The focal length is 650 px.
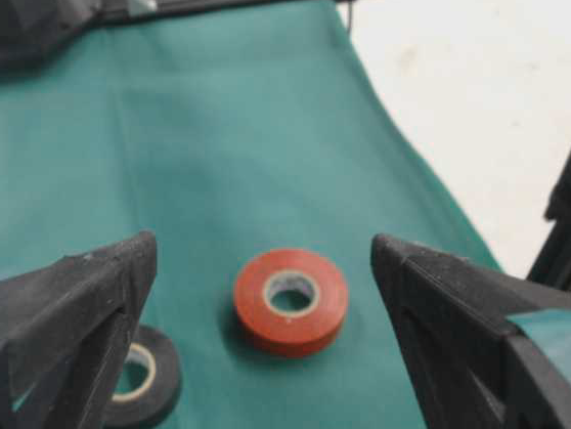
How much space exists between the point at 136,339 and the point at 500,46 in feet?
5.984

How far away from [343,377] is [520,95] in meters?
1.591

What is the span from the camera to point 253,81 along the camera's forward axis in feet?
1.969

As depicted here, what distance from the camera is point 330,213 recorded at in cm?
49.6

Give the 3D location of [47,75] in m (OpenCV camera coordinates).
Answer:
(-0.219, -0.128, 0.592)

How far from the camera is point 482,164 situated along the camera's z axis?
1.619 m

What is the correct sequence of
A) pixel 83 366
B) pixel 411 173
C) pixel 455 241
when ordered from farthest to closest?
pixel 411 173
pixel 455 241
pixel 83 366

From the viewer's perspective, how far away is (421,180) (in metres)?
0.518

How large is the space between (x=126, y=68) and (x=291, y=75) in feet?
0.506

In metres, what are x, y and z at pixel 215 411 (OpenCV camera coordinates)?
(-0.042, 0.118, 0.388)

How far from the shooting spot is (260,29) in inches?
25.79

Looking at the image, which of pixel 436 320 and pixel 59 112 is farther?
pixel 59 112

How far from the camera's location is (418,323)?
14.5cm

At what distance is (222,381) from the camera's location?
1.316 feet

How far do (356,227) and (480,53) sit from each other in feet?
5.296

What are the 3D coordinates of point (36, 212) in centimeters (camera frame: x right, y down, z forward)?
(-18.8, -0.2, 48.5)

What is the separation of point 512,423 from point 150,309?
0.352m

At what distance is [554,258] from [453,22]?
5.998 feet

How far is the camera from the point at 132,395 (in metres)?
0.373

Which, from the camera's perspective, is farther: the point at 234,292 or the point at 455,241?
the point at 455,241

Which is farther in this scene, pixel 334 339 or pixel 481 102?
pixel 481 102

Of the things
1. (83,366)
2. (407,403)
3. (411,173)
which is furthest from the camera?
(411,173)

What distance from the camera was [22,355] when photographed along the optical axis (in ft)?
0.300
